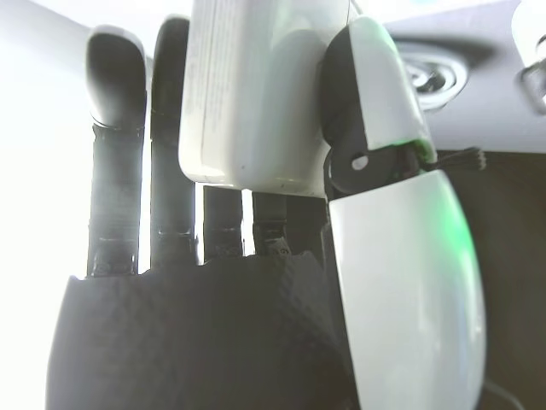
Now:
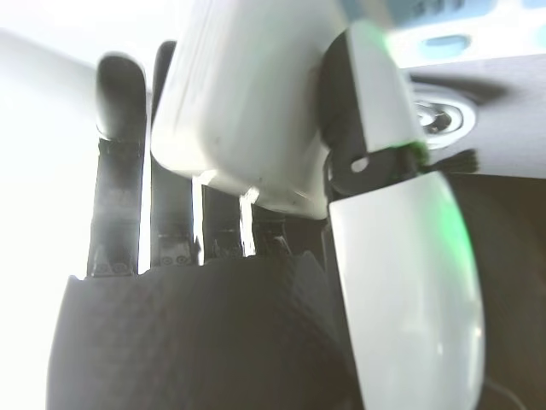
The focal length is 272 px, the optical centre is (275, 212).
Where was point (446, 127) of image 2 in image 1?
[441, 87]
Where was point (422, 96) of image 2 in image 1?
[416, 56]
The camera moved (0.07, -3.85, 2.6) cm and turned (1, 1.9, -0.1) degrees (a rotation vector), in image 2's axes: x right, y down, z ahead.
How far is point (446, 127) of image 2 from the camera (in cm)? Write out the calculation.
Match in image 1: (441, 87)
Lens distortion: too large to triangulate
Estimated depth ≈ 21.8 cm
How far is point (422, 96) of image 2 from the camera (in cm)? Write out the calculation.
Match in image 1: (416, 56)
Lens distortion: too large to triangulate
Estimated depth ≈ 18.7 cm
